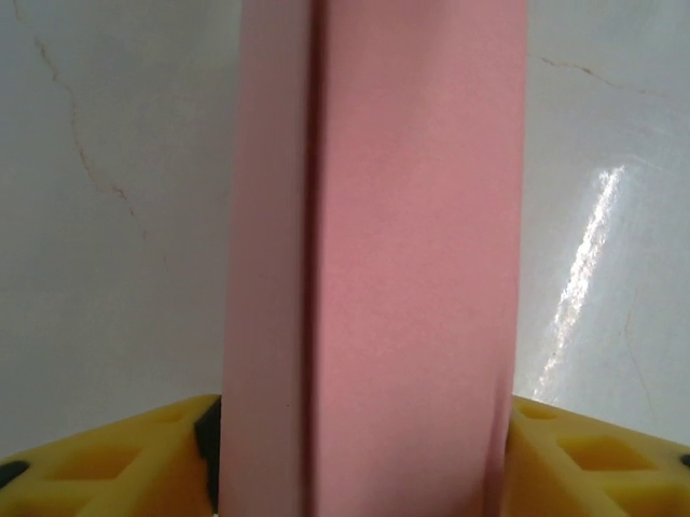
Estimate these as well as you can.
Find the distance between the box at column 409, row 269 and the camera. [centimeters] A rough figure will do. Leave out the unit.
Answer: 6
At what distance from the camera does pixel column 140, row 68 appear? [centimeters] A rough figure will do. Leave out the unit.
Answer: 16
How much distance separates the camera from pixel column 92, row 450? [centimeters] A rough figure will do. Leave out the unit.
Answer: 7
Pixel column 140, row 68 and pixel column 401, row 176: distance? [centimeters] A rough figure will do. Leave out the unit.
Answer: 15
